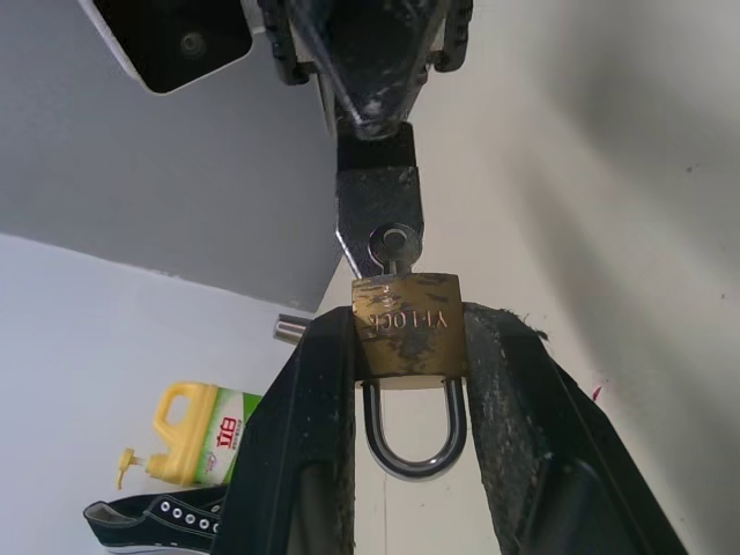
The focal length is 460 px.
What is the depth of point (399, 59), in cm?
6.6
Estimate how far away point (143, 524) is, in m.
0.494
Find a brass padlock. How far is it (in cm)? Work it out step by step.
Location: (407, 315)
Opposite edges: (406, 274), (412, 375)
Span in pixels = √((412 − 406)² + (375 − 274)²) = 101 px
Real span ≈ 2.1 cm
Depth = focal length × real span ÷ span in pixels = 460 × 2.1 ÷ 101 = 9.6 cm
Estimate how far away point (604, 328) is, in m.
0.165
